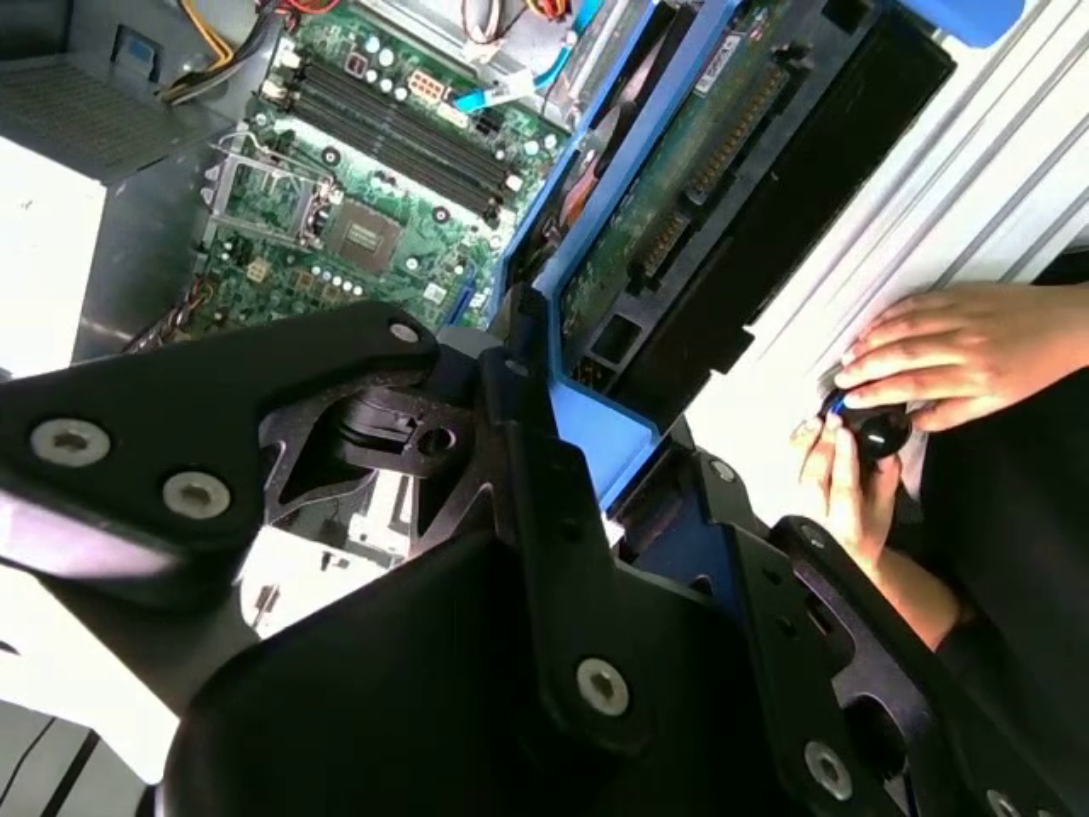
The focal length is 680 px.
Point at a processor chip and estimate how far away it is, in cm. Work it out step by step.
Position in the image: (364, 237)
Edge pixels: (334, 223), (394, 252)
Span in pixels = sqrt((394 - 334)^2 + (252 - 223)^2) = 67 px
True span: about 4.1 cm
Distance = focal length * true span / span in pixels = 680 * 4.1 / 67 = 41.6 cm
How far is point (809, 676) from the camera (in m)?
0.08
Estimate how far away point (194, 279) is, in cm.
44.8
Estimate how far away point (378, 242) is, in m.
0.44
